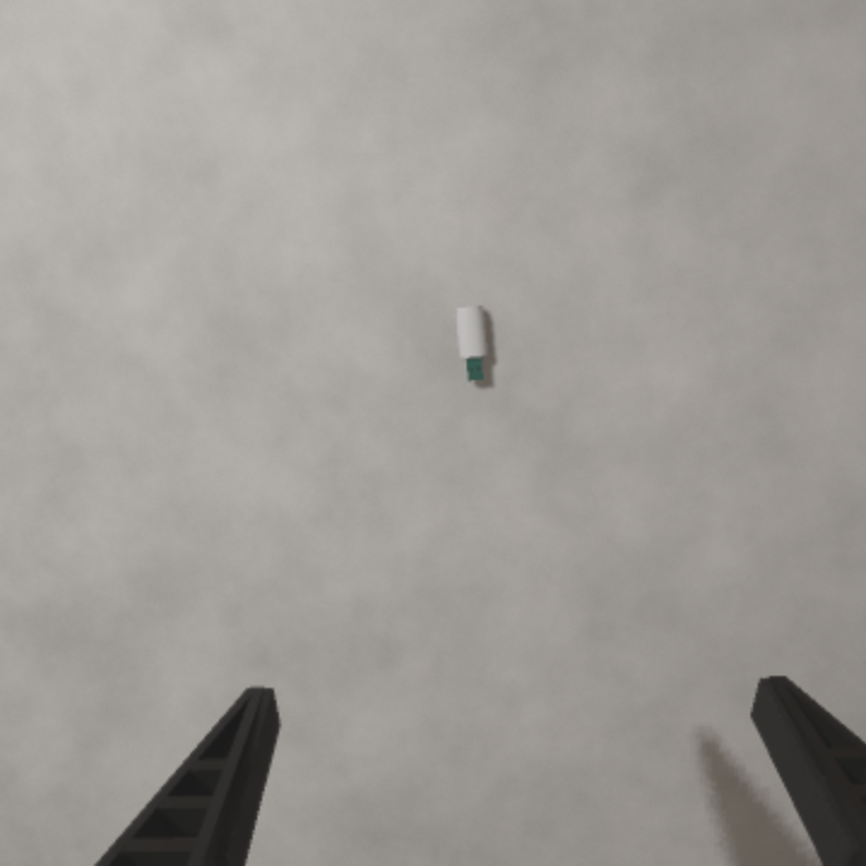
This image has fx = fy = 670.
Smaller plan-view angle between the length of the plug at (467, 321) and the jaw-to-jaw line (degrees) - 86°
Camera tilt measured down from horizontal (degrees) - 80°
